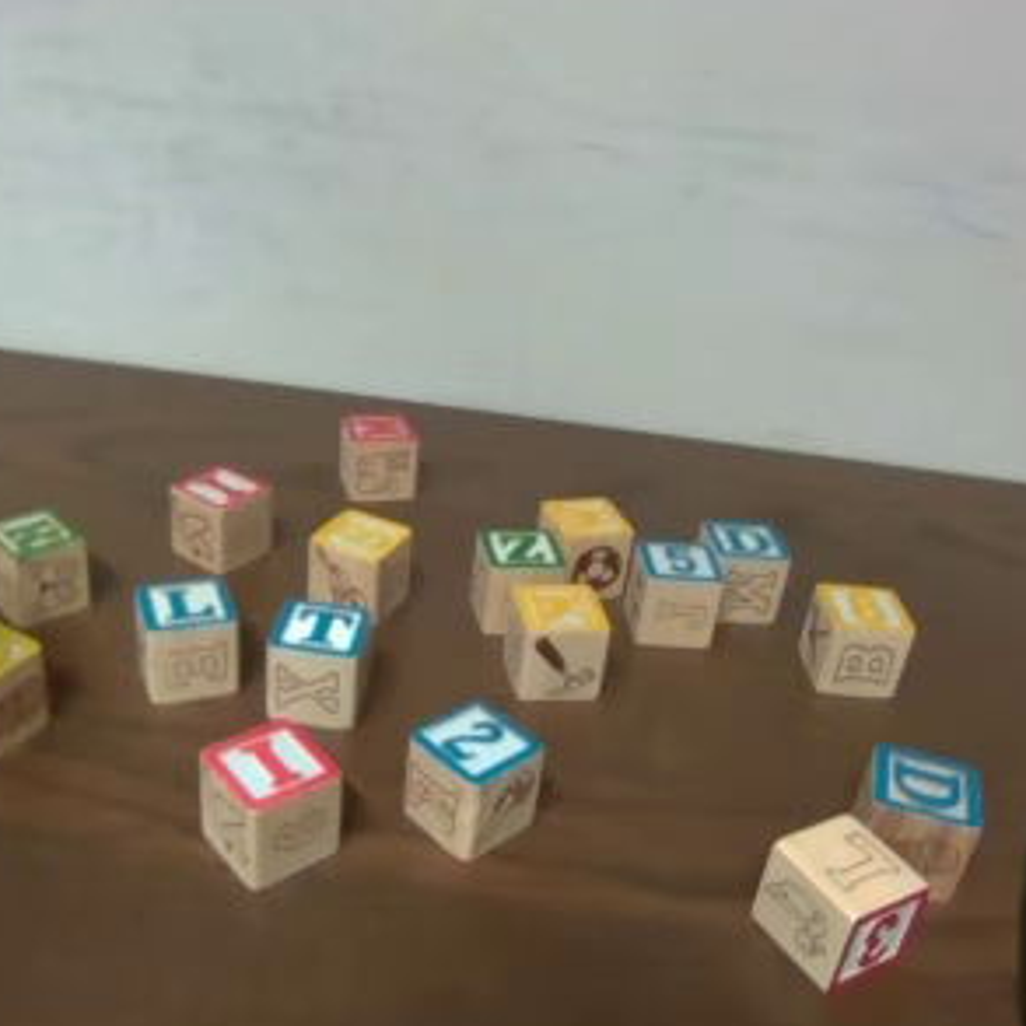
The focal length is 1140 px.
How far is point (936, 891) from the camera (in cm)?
33.6
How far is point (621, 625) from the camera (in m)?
0.449
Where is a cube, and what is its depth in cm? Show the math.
Pixel: (845, 891)
Edges: (780, 841), (896, 957)
Span in pixels = sqrt((896 - 780)^2 + (957 - 841)^2) = 164 px
True span: about 4.4 cm
Distance = focal length * true span / span in pixels = 1140 * 4.4 / 164 = 30.6 cm
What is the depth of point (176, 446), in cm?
55.4
